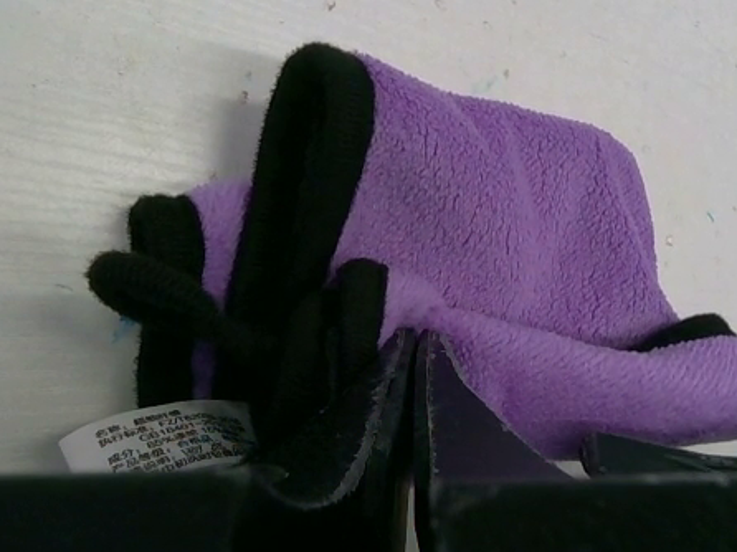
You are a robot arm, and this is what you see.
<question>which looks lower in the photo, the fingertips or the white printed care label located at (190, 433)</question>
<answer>The white printed care label located at (190, 433).</answer>
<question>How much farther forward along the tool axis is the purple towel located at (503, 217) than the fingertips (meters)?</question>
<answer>0.026 meters.</answer>
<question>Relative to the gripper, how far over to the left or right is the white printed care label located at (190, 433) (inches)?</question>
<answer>1.6 inches left.</answer>
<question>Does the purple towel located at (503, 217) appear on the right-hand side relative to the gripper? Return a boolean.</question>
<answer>True</answer>
